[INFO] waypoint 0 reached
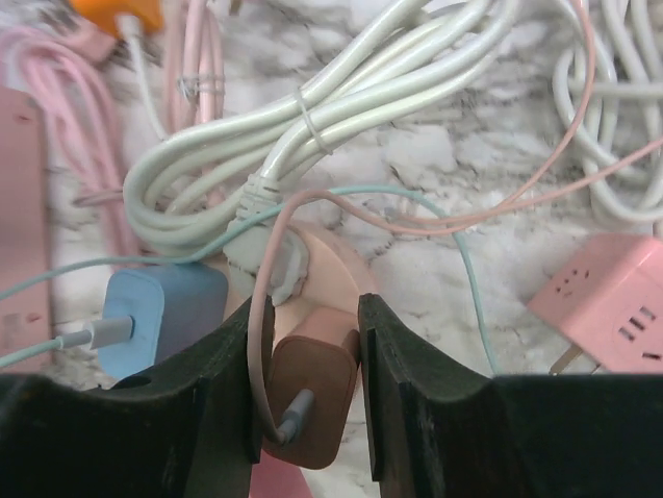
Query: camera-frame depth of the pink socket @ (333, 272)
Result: approximately 6.6 in
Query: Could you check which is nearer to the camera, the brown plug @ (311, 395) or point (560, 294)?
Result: the brown plug @ (311, 395)
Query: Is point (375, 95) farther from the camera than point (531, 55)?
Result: no
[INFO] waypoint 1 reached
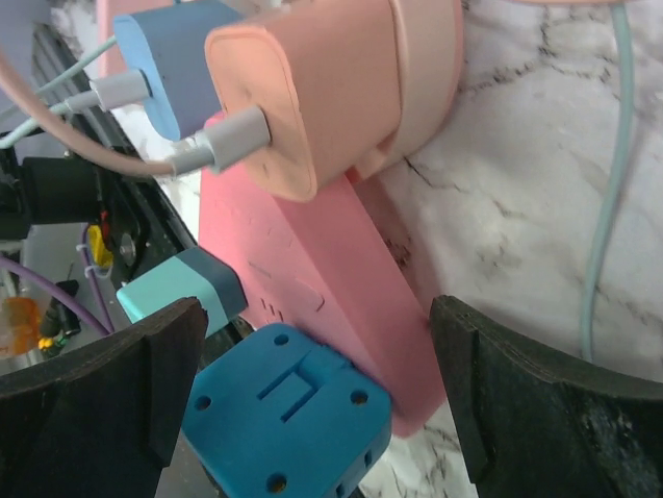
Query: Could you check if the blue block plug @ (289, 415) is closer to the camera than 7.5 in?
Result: yes
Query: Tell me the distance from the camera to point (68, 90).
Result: approximately 18.2 in
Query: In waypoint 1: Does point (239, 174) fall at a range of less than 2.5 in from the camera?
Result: no
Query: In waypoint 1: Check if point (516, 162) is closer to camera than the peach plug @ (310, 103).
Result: no
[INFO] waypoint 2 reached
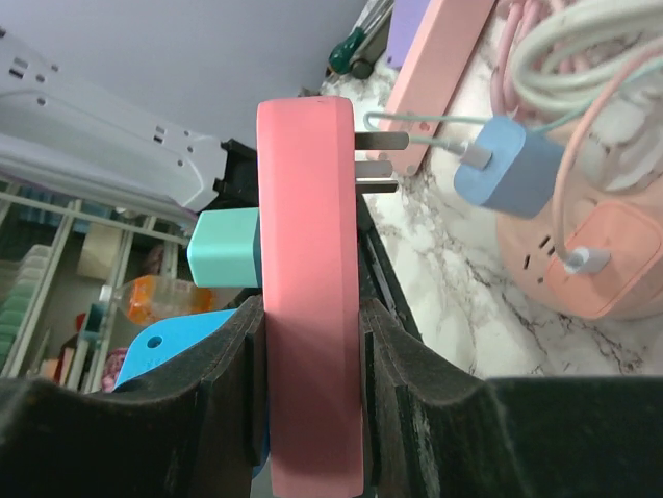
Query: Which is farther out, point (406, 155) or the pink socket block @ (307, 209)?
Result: point (406, 155)
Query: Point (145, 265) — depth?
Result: approximately 95.8 in
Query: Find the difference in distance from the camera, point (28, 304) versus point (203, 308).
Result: approximately 41.4 in
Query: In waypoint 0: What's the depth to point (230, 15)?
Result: approximately 10.5 in
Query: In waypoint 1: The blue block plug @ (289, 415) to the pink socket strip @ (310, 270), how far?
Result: approximately 1.9 in
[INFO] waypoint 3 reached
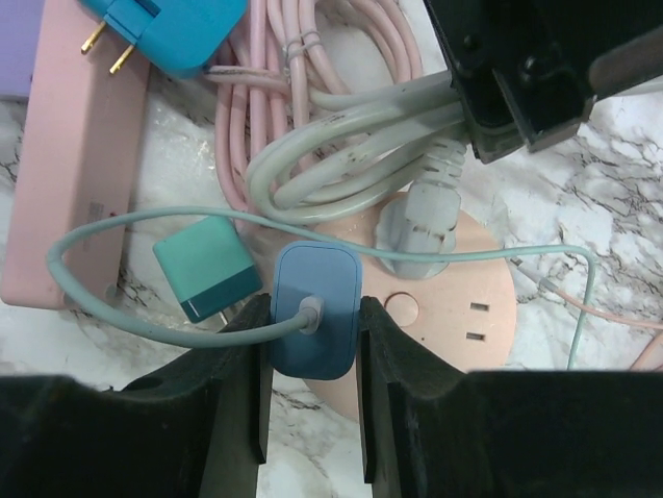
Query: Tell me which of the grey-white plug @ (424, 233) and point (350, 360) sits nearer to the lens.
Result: point (350, 360)
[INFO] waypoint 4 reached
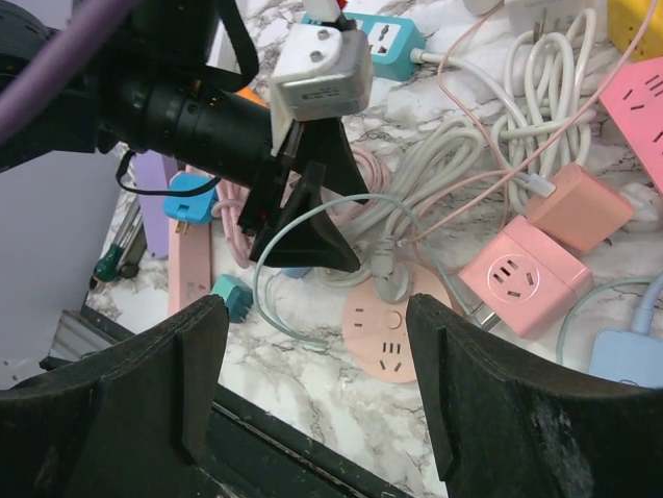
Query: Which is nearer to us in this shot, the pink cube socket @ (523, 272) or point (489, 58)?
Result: the pink cube socket @ (523, 272)
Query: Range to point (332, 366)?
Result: approximately 15.5 in
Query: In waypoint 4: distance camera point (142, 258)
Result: approximately 24.2 in
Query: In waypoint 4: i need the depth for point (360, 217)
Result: approximately 13.2 in
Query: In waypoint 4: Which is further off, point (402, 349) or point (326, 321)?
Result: point (326, 321)
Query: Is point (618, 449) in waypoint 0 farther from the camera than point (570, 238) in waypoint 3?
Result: no
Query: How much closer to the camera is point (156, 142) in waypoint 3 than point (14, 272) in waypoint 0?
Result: 2.1 in
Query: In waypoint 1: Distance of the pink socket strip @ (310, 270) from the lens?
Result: approximately 5.5 in
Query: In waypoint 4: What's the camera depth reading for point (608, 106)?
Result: approximately 11.0 in
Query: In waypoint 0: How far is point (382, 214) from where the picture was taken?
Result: approximately 10.1 in
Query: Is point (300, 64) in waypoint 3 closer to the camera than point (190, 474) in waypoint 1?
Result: yes
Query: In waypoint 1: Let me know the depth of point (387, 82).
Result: approximately 4.3 in
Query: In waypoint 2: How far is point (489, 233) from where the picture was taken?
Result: approximately 11.2 in
